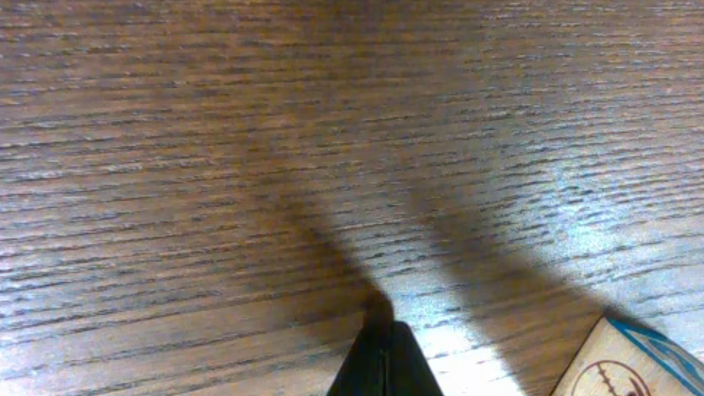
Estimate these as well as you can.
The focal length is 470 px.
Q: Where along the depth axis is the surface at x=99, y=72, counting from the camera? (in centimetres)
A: 7.1 cm
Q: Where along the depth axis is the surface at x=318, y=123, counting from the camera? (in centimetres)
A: 8.0 cm
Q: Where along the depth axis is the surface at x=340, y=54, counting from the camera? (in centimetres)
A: 7.7 cm
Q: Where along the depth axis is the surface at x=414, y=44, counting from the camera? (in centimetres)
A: 7.8 cm
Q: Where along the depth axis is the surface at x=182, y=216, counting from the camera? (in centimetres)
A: 8.1 cm
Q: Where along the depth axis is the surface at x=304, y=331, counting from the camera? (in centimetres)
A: 9.5 cm
